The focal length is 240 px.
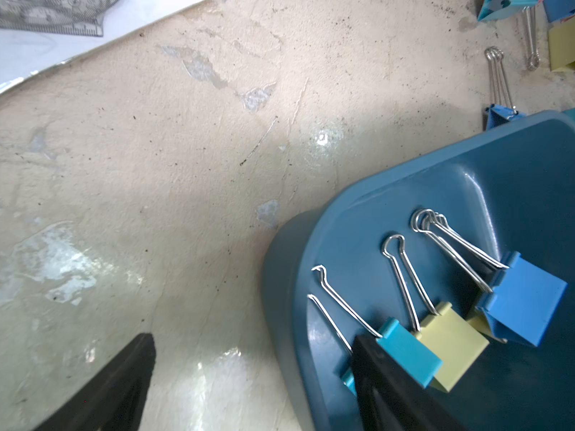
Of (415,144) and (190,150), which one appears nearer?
(190,150)

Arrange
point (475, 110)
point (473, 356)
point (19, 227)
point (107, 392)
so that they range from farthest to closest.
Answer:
1. point (475, 110)
2. point (473, 356)
3. point (19, 227)
4. point (107, 392)

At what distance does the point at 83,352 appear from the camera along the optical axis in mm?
101

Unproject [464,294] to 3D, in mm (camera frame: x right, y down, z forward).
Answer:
(136, 57, 207)

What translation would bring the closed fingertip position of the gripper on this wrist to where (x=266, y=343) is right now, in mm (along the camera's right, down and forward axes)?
(-1, 20, 43)

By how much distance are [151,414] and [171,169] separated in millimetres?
114

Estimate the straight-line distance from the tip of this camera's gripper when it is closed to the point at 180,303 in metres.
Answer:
0.051

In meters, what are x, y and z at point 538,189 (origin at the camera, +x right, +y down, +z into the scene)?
(0.178, -0.018, 0.196)

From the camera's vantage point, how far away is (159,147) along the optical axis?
0.394 ft

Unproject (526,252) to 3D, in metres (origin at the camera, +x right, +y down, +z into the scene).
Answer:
(0.184, 0.027, 0.213)

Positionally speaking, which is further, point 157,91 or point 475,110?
point 475,110

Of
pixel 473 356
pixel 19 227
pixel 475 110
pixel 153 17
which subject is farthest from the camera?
pixel 475 110

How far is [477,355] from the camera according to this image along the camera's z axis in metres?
0.181

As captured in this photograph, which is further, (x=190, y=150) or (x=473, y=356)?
(x=473, y=356)

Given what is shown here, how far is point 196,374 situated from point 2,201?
11.8 centimetres

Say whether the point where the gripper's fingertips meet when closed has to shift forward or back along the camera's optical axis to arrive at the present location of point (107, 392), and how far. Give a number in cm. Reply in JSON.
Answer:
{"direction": "back", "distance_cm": 3.7}

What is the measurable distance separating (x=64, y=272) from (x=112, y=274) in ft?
0.064

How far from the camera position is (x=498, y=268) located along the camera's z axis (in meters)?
0.187

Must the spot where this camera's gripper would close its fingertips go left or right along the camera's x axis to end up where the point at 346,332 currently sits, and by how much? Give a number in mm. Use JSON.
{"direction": "right", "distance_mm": 47}

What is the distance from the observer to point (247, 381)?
132mm

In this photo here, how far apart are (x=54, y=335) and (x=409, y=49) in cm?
29.0

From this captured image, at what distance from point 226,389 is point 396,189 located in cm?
16.5

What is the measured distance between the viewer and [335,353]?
0.155 metres

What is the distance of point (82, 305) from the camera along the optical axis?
0.102m

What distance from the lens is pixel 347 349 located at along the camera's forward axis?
0.159 metres

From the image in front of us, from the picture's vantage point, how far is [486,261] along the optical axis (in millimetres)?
195

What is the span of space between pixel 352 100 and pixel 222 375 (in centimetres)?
18.3
